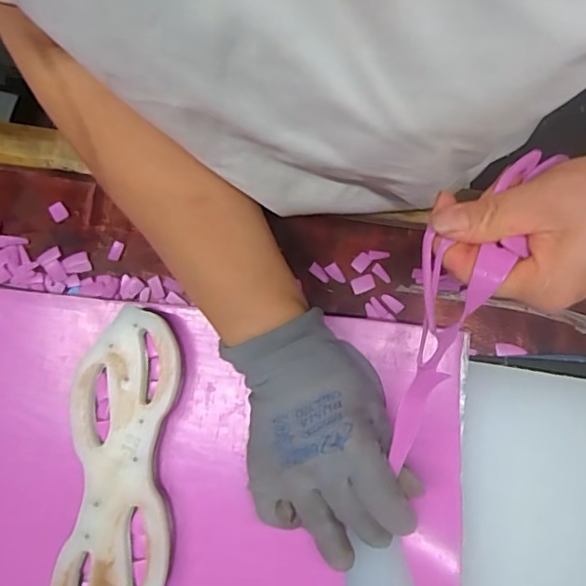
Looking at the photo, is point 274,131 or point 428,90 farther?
point 274,131

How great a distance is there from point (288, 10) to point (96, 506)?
29.4cm

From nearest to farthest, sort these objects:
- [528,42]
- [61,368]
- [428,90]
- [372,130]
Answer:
[528,42] < [428,90] < [372,130] < [61,368]

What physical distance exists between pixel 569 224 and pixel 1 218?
412 millimetres

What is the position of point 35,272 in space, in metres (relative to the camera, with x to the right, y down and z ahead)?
(-0.195, -0.017, 0.423)

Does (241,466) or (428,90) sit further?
(241,466)

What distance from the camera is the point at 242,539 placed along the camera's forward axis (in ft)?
1.13

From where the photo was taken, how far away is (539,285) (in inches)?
8.69

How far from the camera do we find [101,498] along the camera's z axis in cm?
33.5

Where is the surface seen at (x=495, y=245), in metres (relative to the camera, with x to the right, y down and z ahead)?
(0.094, -0.022, 0.235)

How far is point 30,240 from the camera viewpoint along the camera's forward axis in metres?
0.43

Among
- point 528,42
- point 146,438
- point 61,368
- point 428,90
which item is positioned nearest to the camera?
point 528,42

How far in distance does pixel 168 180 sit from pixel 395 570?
0.868ft

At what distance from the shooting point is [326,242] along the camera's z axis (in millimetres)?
408

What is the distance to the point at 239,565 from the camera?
34.4 cm

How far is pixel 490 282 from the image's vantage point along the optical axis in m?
0.23

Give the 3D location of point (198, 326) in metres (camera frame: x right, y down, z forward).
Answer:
(-0.063, 0.022, 0.369)

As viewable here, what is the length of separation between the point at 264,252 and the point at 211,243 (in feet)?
0.10

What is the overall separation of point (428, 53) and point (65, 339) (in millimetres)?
303

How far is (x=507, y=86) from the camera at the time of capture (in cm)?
18.7

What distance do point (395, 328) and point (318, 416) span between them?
3.81 inches

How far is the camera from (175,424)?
1.183ft

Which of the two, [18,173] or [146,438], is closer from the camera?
[146,438]
